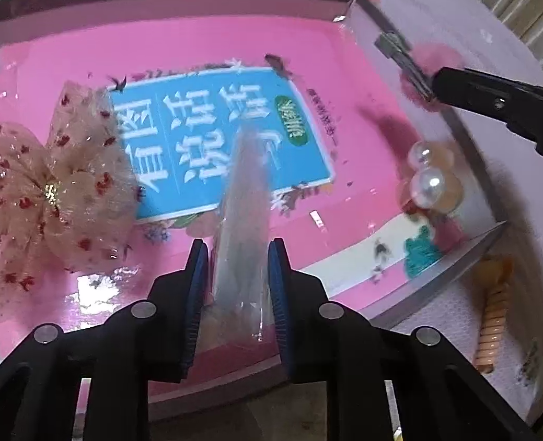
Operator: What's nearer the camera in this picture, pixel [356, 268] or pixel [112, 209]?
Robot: Going with pixel [112, 209].
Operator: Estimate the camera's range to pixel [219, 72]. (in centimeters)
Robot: Roughly 17.5 centimeters.
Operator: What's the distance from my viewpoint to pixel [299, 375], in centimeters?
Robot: That's 7.0 centimeters.
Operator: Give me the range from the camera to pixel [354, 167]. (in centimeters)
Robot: The depth is 18.4 centimeters.
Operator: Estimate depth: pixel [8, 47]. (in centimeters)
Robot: The depth is 13.4 centimeters.
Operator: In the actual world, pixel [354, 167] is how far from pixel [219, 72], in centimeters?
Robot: About 9.9 centimeters, straight-line.
